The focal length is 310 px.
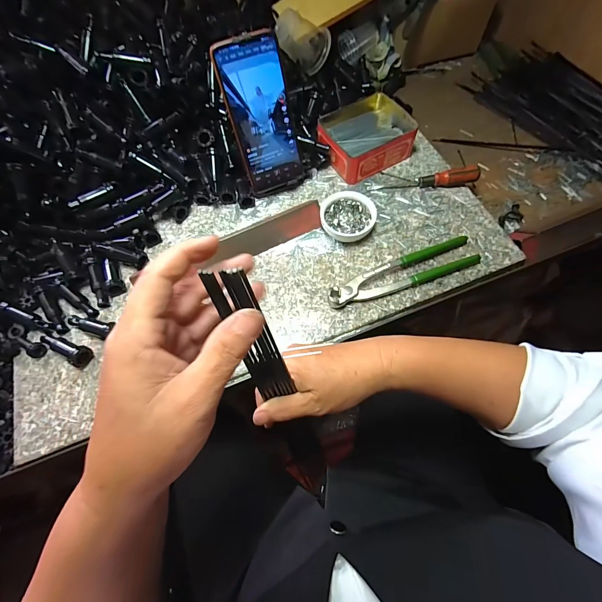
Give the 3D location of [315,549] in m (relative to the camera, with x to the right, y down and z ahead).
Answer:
(0.012, 0.202, 0.253)

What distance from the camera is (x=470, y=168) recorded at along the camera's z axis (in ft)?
1.427

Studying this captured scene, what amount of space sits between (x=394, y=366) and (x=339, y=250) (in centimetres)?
20.2

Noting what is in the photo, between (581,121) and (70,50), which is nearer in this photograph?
(70,50)

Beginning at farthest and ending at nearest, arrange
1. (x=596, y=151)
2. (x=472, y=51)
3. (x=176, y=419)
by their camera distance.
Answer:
(x=472, y=51) → (x=596, y=151) → (x=176, y=419)

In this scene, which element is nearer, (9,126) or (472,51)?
(9,126)

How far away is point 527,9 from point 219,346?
84.7 cm

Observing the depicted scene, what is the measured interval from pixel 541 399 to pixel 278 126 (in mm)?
407

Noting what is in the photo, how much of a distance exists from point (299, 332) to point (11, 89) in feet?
1.616

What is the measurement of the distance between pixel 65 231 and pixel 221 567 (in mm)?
487

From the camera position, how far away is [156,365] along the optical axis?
5.98 inches

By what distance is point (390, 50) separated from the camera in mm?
609

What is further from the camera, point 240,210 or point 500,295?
point 500,295

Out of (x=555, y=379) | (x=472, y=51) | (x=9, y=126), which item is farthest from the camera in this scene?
(x=472, y=51)

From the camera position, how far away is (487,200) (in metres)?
0.477

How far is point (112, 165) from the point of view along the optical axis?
1.379ft

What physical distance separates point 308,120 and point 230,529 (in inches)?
23.47

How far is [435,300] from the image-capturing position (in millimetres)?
384

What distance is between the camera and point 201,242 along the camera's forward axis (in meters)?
0.177

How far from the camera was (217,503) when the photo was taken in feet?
1.415

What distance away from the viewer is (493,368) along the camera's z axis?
10.18 inches

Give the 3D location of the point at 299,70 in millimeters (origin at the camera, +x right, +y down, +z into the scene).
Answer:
(-3, -367, 495)

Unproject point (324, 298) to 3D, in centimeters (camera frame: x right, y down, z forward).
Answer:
(3.0, -0.3, 39.1)
